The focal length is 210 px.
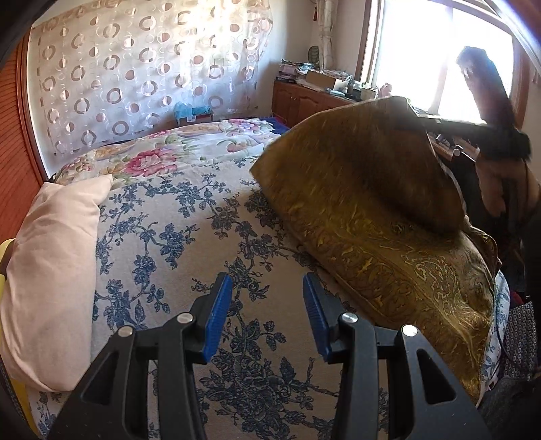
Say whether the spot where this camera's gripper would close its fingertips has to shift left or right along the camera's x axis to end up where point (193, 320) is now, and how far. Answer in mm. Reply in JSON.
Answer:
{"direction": "left", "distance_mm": 29}

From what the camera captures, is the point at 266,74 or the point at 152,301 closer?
the point at 152,301

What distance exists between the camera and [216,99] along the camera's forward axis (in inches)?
65.01

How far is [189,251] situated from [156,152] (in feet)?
3.10

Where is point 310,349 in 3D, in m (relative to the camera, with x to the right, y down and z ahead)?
(0.030, 0.090, 0.130)

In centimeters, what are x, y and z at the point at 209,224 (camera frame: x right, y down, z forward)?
(-6.1, 0.0, 20.7)

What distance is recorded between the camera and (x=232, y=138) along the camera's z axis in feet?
3.41

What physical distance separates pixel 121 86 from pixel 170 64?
0.45m

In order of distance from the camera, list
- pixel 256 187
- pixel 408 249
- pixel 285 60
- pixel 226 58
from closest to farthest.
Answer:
pixel 408 249 < pixel 256 187 < pixel 226 58 < pixel 285 60

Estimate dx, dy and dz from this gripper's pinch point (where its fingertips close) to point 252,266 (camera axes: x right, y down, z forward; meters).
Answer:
(-0.014, 0.001, 0.047)

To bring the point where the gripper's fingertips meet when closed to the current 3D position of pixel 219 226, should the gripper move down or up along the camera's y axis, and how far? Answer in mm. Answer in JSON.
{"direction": "up", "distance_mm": 33}

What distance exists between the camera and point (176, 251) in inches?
7.05

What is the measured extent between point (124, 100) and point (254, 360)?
6.468 ft

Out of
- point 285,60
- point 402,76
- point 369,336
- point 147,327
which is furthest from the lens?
point 285,60

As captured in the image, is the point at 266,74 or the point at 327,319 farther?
the point at 266,74

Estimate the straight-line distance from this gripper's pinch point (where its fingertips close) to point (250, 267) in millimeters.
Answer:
49

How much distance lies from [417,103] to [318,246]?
1.83m

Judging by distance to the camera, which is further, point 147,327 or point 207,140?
point 207,140

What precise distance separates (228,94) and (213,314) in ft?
6.79

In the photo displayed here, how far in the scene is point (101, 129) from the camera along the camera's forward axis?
121.8 cm

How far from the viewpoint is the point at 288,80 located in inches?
66.52

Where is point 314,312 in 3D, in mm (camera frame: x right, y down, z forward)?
(20, 39, 86)

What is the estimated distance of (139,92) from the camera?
1.23 metres

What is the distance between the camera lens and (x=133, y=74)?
1082 millimetres

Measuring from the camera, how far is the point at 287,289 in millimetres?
165

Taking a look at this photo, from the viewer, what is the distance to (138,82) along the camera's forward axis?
1.16 metres

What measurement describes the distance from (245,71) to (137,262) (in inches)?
80.75
